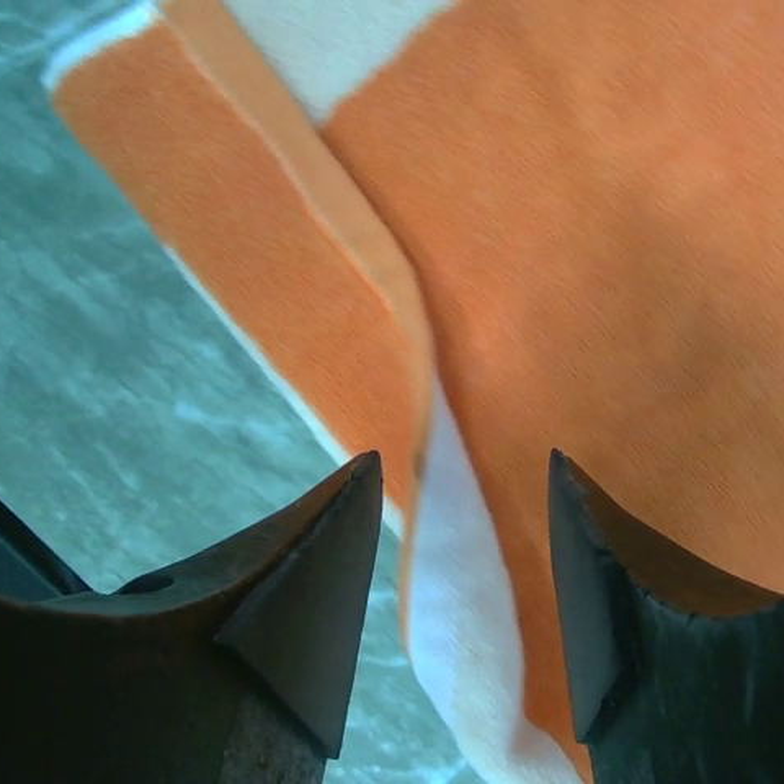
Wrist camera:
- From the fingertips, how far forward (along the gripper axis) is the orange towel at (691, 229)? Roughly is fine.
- 0.06 m.
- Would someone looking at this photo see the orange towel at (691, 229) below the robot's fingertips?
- No.
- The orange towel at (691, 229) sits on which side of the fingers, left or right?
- Right.
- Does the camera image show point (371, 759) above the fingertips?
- No.
